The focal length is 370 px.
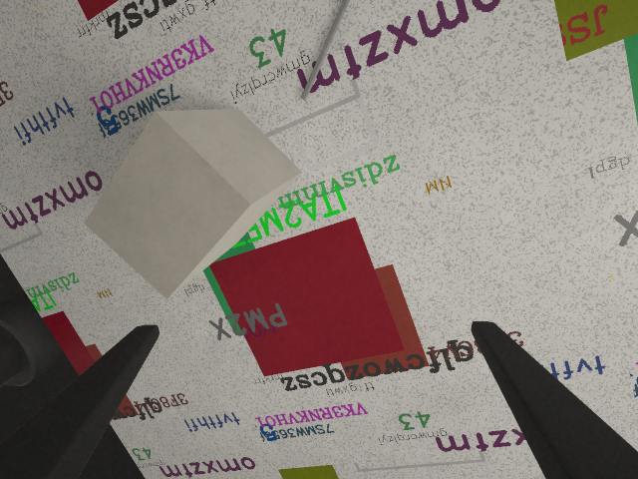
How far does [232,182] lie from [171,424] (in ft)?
1.08

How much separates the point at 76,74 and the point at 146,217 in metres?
0.17

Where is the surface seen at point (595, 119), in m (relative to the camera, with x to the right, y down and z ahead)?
(0.161, -0.070, 0.216)

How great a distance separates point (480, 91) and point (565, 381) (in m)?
0.22

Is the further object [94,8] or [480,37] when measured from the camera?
[94,8]

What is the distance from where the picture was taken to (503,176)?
23.7 centimetres

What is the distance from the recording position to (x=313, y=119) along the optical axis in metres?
0.25

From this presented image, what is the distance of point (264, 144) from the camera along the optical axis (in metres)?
0.25

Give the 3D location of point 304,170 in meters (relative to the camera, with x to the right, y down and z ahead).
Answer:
(-0.010, -0.050, 0.266)

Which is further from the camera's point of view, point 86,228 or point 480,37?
point 86,228

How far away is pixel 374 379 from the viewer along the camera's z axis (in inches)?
12.37

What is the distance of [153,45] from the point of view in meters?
0.26

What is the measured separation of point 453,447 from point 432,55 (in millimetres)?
310

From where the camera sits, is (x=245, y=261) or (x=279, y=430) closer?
(x=245, y=261)

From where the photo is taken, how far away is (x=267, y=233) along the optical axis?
0.29m

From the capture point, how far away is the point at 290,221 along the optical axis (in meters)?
0.28

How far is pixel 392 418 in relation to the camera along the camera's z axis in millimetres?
324
